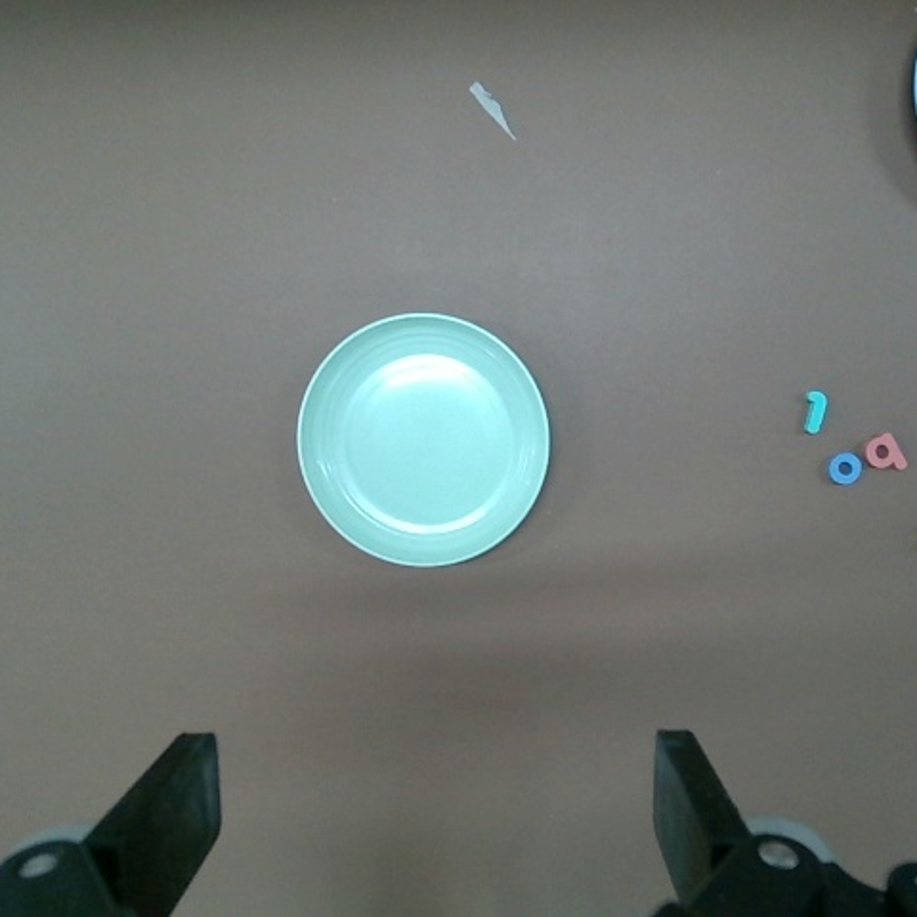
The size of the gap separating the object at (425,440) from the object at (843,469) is 8.7 inches.
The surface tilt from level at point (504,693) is 0°.
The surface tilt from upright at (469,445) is 88°.
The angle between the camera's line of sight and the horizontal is 83°.
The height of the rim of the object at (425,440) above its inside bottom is 0.7 inches.
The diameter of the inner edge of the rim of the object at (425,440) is 7.3 inches.
